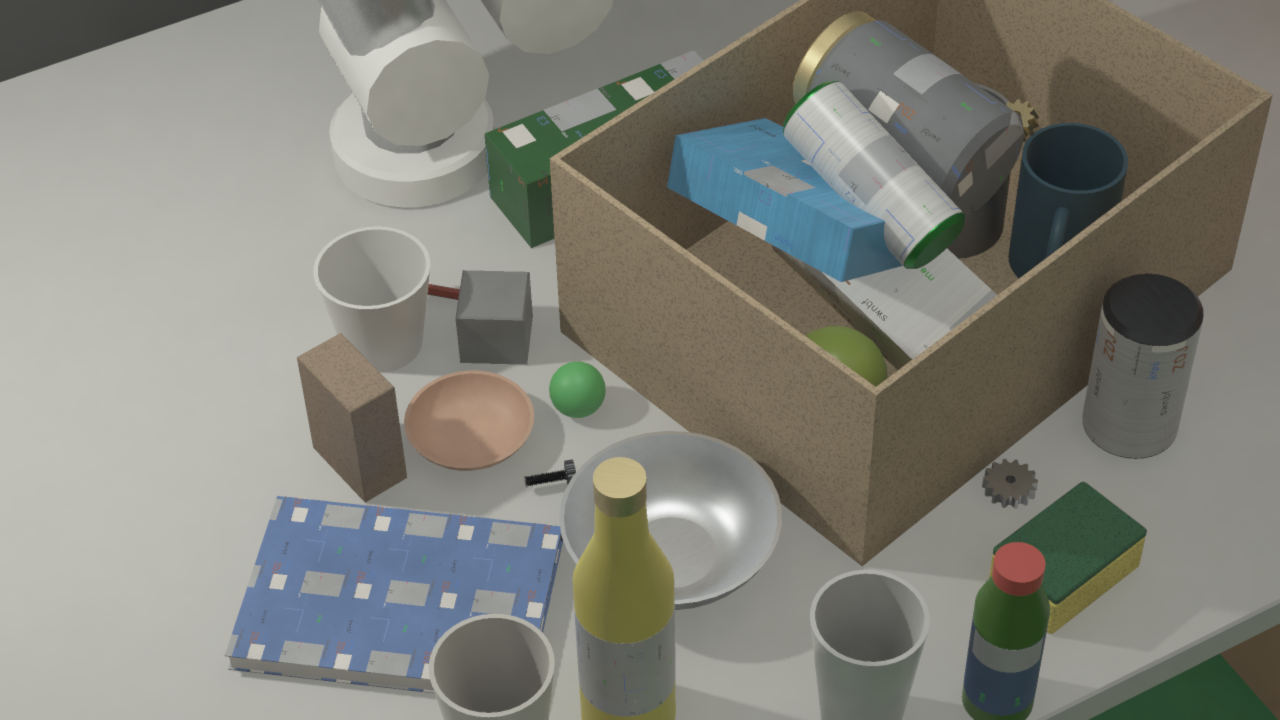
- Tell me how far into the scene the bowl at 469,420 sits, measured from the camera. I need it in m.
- About 1.66 metres.
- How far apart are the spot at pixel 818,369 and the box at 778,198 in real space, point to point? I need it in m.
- It's about 0.16 metres.
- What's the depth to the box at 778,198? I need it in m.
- The box at 778,198 sits about 1.59 metres away.
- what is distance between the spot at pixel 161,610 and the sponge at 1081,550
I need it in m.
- It comes to 0.60 metres.
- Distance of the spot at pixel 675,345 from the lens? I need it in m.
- The camera is 1.60 metres from the spot at pixel 675,345.
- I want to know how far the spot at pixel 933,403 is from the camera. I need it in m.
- That's 1.51 metres.
